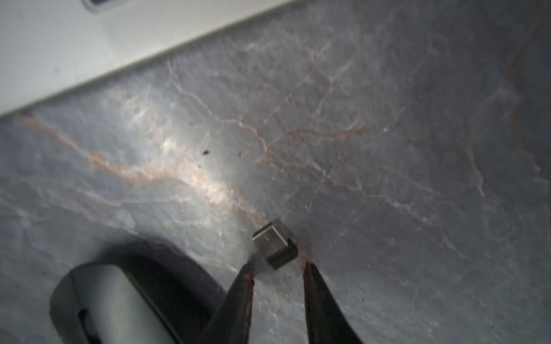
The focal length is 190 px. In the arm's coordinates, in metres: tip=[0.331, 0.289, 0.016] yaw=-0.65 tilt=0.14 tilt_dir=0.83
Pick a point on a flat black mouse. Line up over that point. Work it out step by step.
Flat black mouse: at (98, 304)
Going straight down, the gripper lands at: (278, 270)
Error right in the picture ≈ -0.077 m
Error up in the picture ≈ 0.000 m
Picture right, in the arm's axes = (cos(yaw), sin(yaw)) = (cos(-0.65), sin(-0.65)) = (0.796, -0.605)
Picture up, in the arm's axes = (-sin(yaw), cos(yaw)) = (0.605, 0.796)
Move = error right * picture right + error up * picture up = -0.077 * (0.796, -0.605) + 0.000 * (0.605, 0.796) = (-0.061, 0.047) m
Goal = tip + move = (0.331, 0.289) + (-0.061, 0.047) = (0.270, 0.336) m
Length of the move = sqrt((-0.061)^2 + 0.047^2) = 0.077 m
Lined up before moving (within 0.02 m)? 0.077 >= 0.02, so no
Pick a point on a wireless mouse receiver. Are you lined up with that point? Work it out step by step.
Wireless mouse receiver: at (275, 244)
Going straight down, the gripper lands at: (278, 270)
Error right in the picture ≈ -0.002 m
Error up in the picture ≈ 0.017 m
Picture right, in the arm's axes = (cos(yaw), sin(yaw)) = (cos(-0.65), sin(-0.65)) = (0.796, -0.605)
Picture up, in the arm's axes = (-sin(yaw), cos(yaw)) = (0.605, 0.796)
Move = error right * picture right + error up * picture up = -0.002 * (0.796, -0.605) + 0.017 * (0.605, 0.796) = (0.009, 0.015) m
Goal = tip + move = (0.331, 0.289) + (0.009, 0.015) = (0.340, 0.304) m
Length of the move = sqrt(0.009^2 + 0.015^2) = 0.017 m
Lined up (within 0.02 m)? 0.017 < 0.02, so yes
